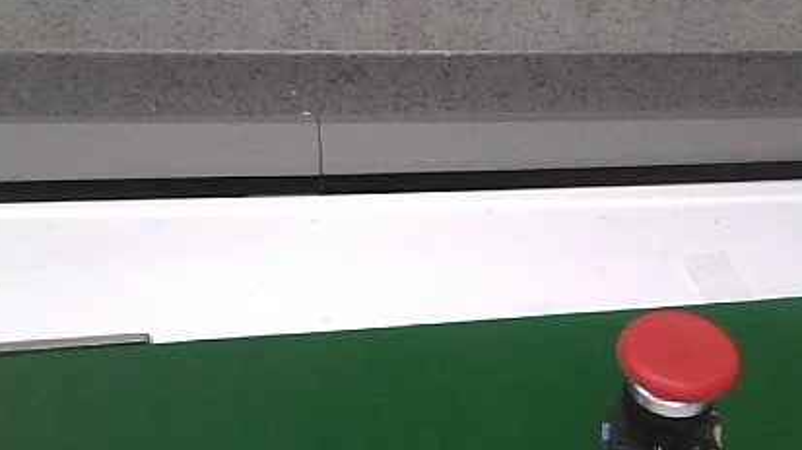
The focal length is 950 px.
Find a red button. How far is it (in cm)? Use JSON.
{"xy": [678, 355], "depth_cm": 30.3}
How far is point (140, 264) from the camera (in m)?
0.53
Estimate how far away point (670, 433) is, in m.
0.31
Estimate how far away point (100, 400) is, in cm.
36.8
